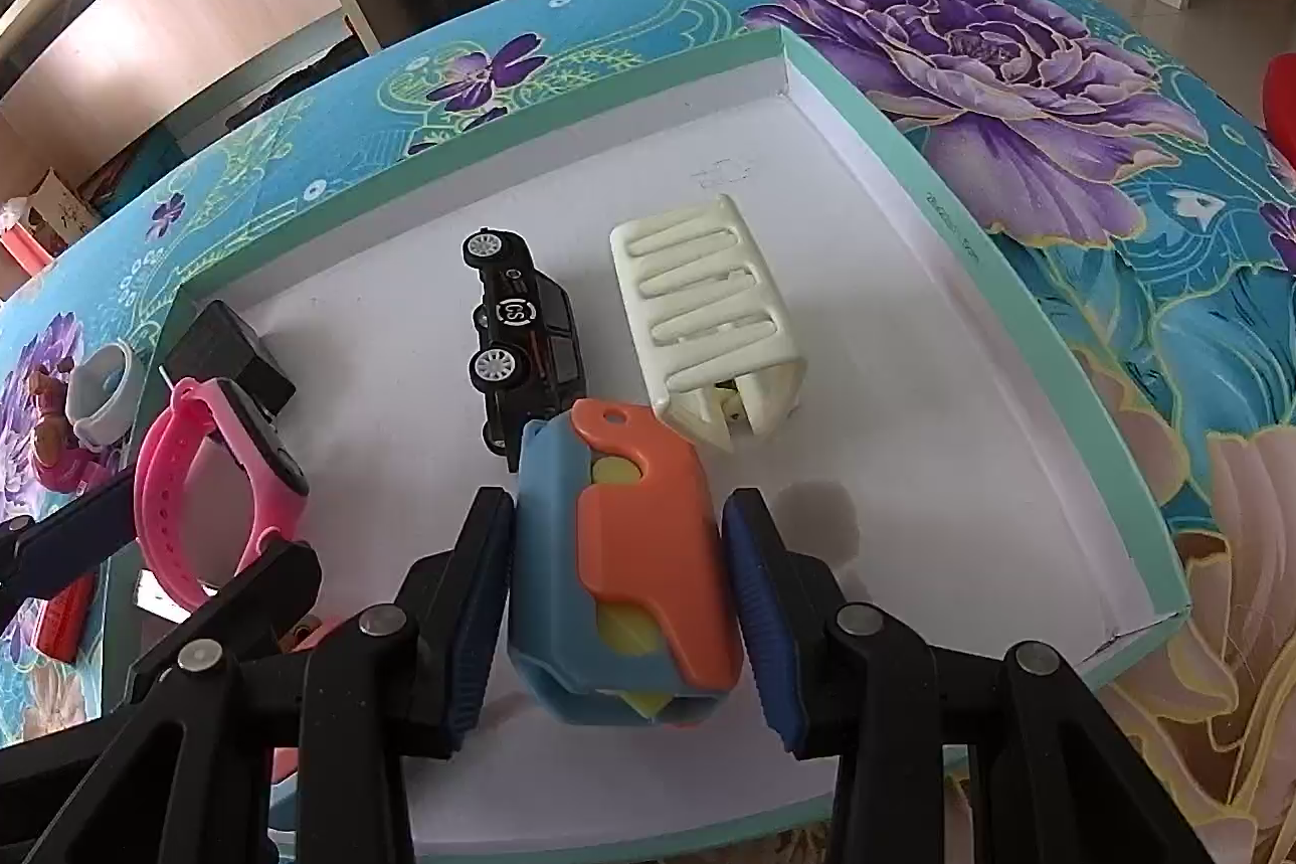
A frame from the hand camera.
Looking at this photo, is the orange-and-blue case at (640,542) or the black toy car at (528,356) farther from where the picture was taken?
the black toy car

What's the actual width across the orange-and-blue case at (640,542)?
~3.9 cm

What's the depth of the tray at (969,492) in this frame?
~12.8 cm

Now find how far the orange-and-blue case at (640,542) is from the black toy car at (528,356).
~6.0 cm

